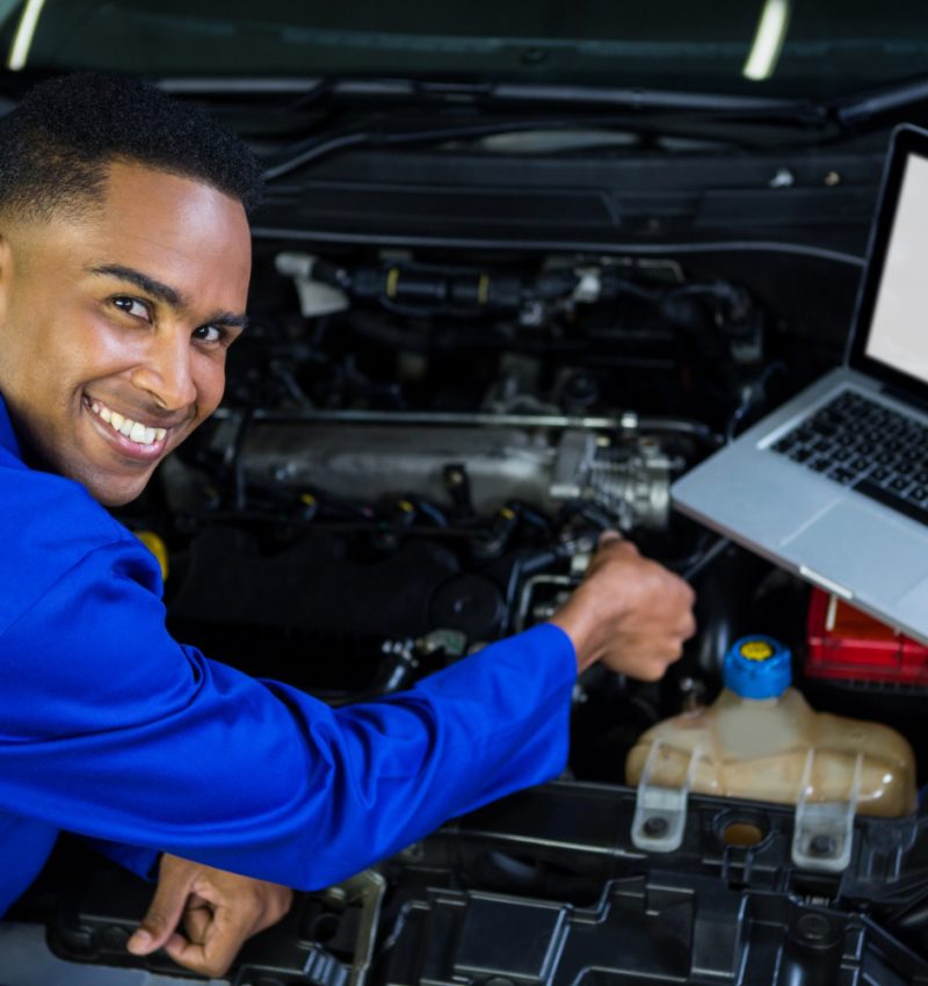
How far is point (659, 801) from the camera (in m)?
1.490
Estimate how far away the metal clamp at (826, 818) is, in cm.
144.9
